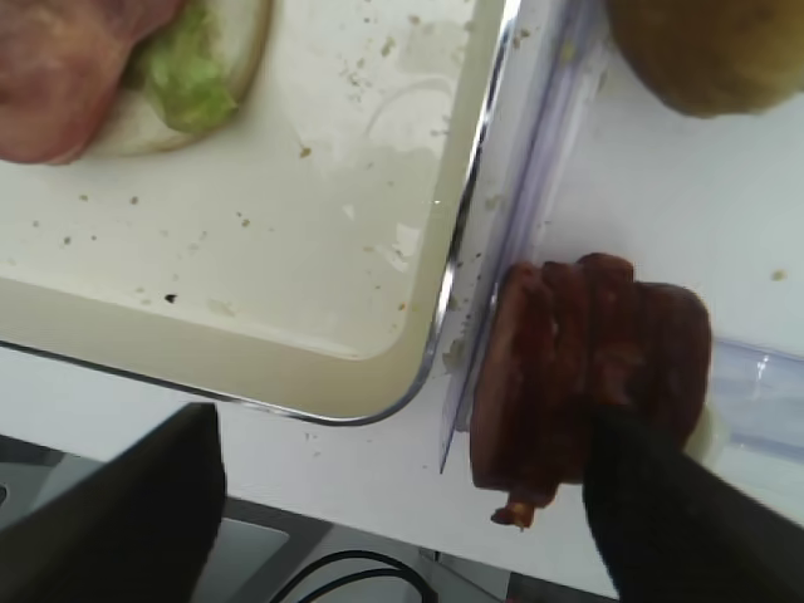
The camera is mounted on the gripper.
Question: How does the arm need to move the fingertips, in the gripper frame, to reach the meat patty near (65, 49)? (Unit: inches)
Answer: Head 3.4 inches left, 2.8 inches up and 2.7 inches forward.

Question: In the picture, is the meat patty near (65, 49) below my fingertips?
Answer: No.

